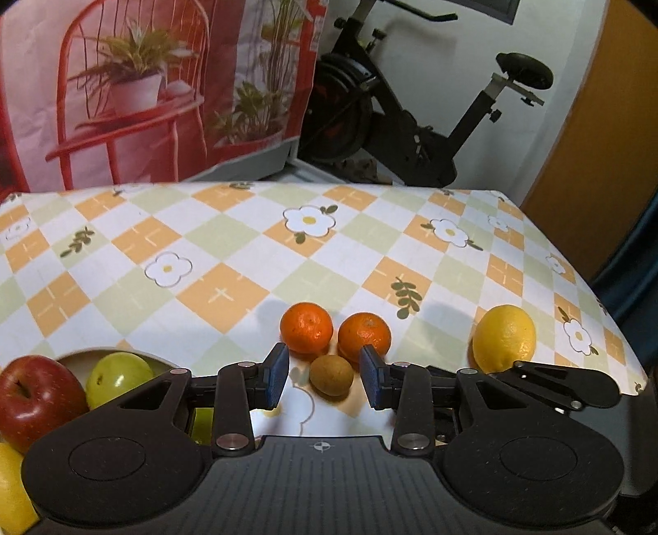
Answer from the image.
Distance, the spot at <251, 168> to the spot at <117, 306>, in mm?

970

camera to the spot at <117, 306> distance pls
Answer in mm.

209

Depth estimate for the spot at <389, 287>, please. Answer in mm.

281

